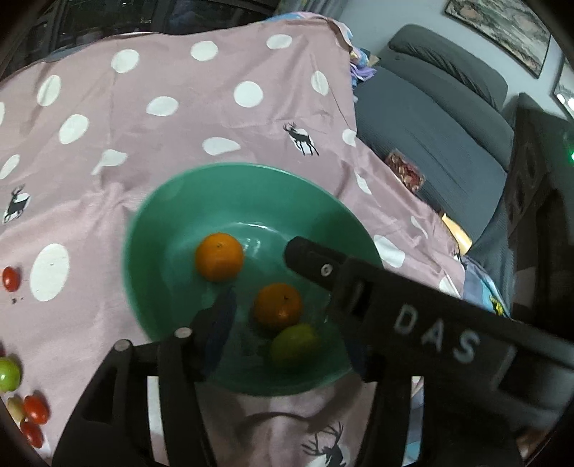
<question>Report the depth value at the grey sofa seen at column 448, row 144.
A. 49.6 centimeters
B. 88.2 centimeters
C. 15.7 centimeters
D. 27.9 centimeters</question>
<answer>A</answer>
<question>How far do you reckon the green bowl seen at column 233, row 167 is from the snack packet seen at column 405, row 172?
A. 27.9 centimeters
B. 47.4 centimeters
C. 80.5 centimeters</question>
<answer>B</answer>
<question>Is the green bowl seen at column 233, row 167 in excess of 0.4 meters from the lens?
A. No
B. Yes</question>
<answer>A</answer>
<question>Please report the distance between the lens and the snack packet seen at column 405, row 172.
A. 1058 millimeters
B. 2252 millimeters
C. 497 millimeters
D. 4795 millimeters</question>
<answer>C</answer>
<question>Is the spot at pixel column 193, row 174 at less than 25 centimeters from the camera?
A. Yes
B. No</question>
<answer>A</answer>
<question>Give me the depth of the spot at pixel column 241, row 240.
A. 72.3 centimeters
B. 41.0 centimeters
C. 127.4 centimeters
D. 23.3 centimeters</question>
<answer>D</answer>
